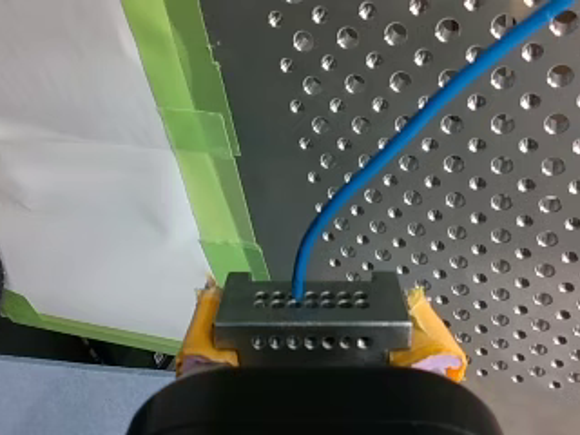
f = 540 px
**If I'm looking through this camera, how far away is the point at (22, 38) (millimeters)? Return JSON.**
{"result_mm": 309}

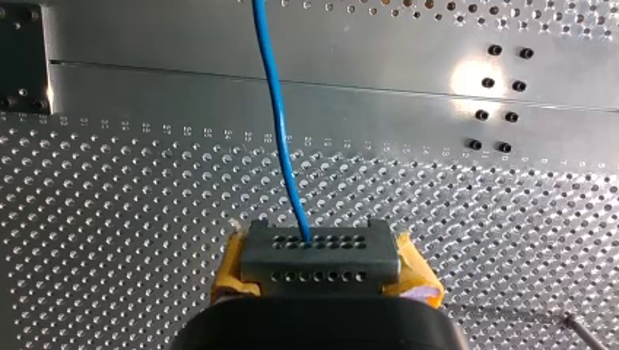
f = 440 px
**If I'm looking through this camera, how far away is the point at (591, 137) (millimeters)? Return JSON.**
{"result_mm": 441}

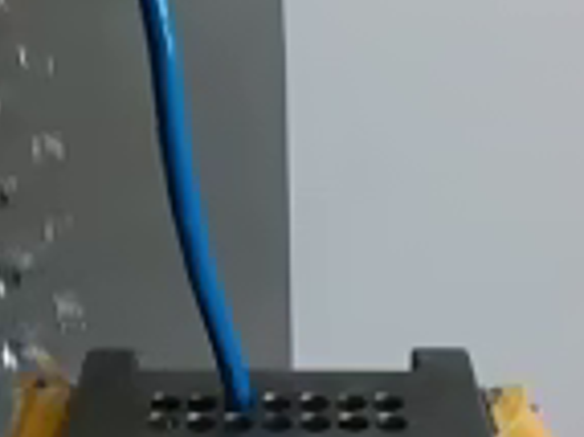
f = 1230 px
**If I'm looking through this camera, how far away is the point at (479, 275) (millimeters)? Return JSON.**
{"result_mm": 1091}

